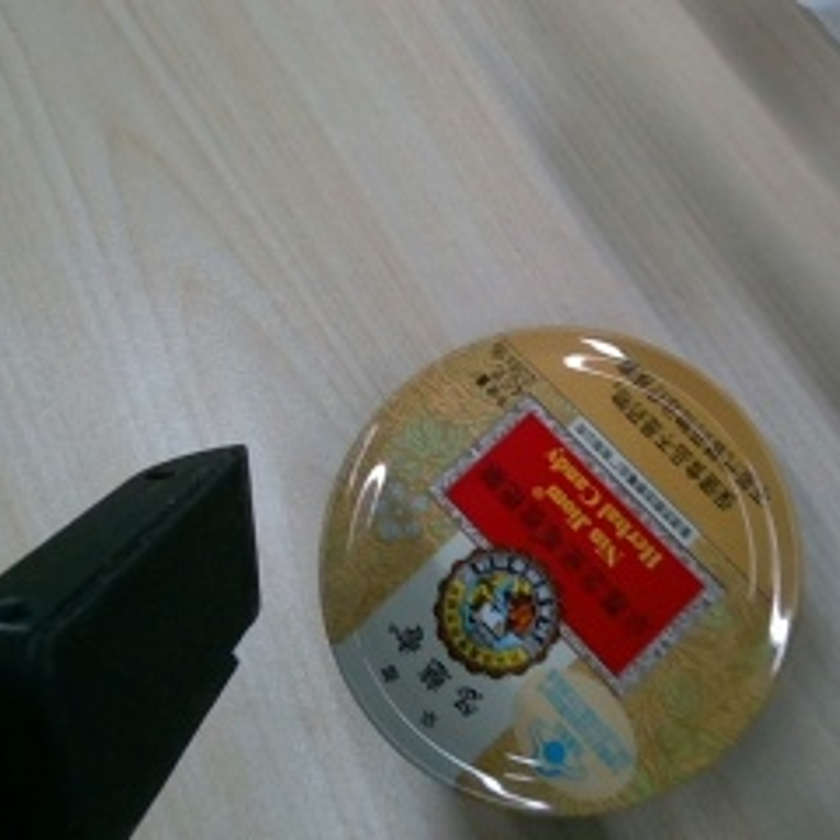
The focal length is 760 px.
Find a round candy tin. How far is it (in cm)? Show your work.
Position in the image: (561, 572)
Edges: (323, 572), (796, 572)
Apparent size = 796 - 323 = 473 px
Actual size: about 6.8 cm
Depth = focal length * actual size / apparent size = 760 * 6.8 / 473 = 10.9 cm
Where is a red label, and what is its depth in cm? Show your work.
Position in the image: (540, 509)
Edges: (483, 454), (659, 629)
Apparent size = sqrt((659 - 483)^2 + (629 - 454)^2) = 248 px
Actual size: about 3.6 cm
Depth = focal length * actual size / apparent size = 760 * 3.6 / 248 = 11.0 cm
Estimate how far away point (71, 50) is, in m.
0.161
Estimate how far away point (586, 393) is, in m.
0.115
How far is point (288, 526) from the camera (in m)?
0.136
